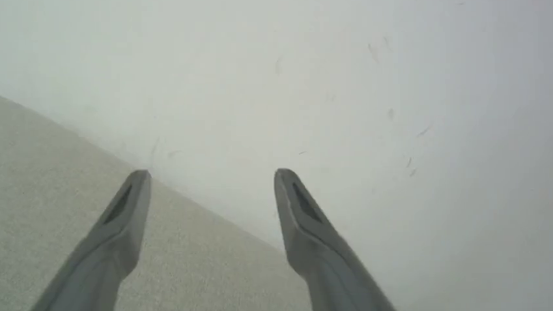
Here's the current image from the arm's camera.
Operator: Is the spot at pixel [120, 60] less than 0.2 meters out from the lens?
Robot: nope
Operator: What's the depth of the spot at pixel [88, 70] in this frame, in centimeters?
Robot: Estimated at 52.1 centimeters.
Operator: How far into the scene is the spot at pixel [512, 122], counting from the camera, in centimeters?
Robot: Its depth is about 57.1 centimeters.
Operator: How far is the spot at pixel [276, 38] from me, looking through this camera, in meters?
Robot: The camera is 0.514 meters from the spot at pixel [276, 38].
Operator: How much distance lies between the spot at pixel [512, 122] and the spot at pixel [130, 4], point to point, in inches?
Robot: Close to 25.7 inches.
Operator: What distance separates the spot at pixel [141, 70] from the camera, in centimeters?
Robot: 52.5 centimeters from the camera.
